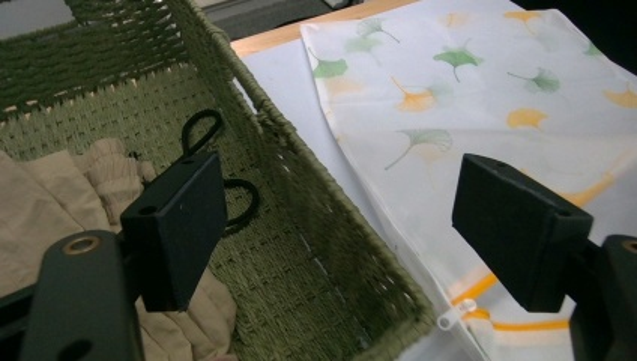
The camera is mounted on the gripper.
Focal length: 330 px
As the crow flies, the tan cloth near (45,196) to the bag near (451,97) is 39.3 cm.
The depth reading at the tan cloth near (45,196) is 22.2 cm.
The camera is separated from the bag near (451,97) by 38.1 cm.
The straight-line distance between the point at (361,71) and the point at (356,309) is 28.2 cm.
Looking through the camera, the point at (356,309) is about 22.6 cm away.
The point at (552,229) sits 7.1 cm from the camera.
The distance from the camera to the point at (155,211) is 7.1 cm.
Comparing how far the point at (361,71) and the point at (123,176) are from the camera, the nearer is the point at (123,176).
